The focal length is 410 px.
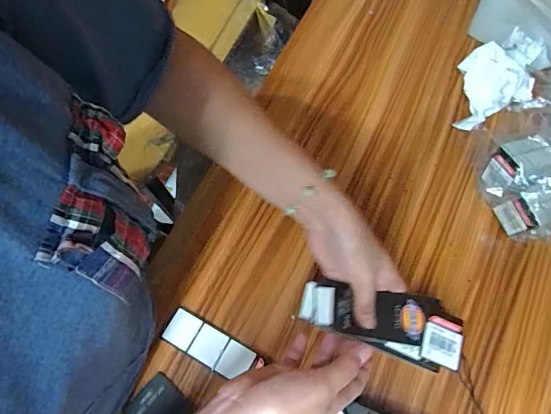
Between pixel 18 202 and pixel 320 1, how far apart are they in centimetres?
55.7

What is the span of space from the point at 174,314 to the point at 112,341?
0.189 meters

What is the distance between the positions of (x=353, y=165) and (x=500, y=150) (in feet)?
0.532

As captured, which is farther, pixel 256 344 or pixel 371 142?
pixel 371 142

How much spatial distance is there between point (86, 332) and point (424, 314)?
293mm

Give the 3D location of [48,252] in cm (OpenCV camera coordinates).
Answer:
(-10.3, 2.0, 19.1)

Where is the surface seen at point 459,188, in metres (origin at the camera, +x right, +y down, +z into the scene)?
(0.217, -0.021, 0.482)

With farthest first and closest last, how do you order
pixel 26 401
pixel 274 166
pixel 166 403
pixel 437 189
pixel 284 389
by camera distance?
pixel 437 189 → pixel 166 403 → pixel 274 166 → pixel 284 389 → pixel 26 401

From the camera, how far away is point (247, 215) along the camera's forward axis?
48.7 centimetres

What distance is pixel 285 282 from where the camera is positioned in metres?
0.460

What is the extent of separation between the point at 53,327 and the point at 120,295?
3.9 cm

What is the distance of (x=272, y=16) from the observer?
23.57 inches

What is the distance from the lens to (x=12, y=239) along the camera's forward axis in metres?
0.179

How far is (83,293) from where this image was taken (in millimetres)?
216

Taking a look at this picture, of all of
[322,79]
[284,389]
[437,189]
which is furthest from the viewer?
[322,79]

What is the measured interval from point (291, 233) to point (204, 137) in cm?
16.6

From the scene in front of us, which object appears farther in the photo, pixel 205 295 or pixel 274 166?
pixel 205 295

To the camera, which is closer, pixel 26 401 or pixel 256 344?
pixel 26 401

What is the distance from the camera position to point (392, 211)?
1.603 ft

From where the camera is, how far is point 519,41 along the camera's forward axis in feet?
1.689

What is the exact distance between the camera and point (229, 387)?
29.5 centimetres

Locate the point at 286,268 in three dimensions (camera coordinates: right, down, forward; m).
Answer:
(0.013, 0.069, 0.465)

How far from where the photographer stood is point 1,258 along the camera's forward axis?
181mm
